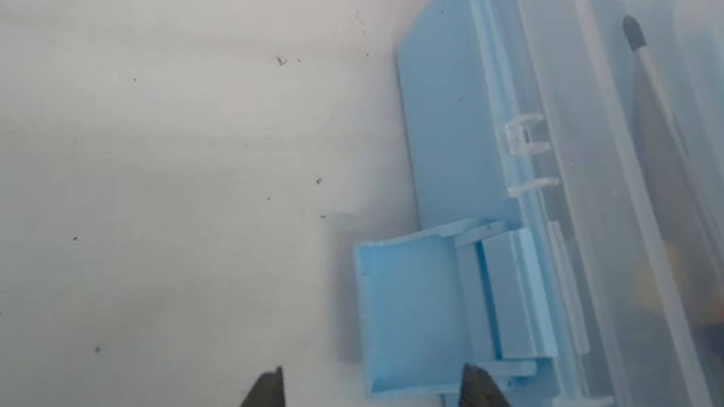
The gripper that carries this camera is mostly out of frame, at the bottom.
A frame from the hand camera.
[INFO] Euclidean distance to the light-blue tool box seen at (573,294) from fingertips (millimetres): 62
